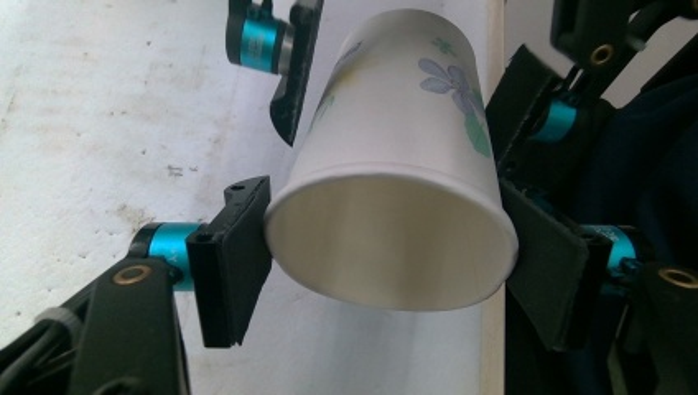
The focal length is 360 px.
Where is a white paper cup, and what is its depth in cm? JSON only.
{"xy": [405, 175], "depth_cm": 6.2}
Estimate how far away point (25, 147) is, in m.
0.189
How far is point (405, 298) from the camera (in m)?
0.088
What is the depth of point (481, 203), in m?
0.065
